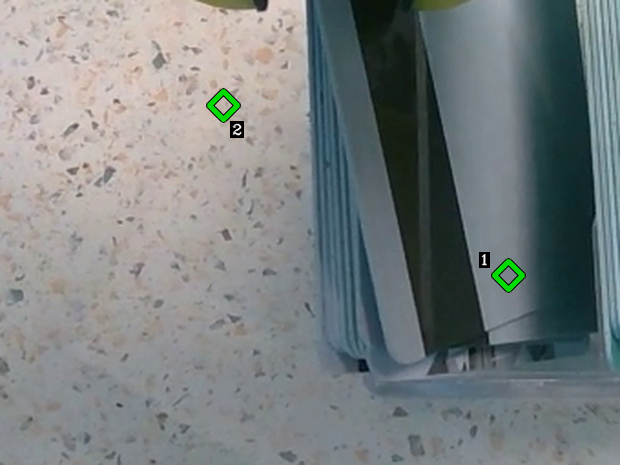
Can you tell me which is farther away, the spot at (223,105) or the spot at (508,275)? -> the spot at (223,105)
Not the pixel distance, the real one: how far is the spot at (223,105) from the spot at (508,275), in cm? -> approximately 9.7 cm
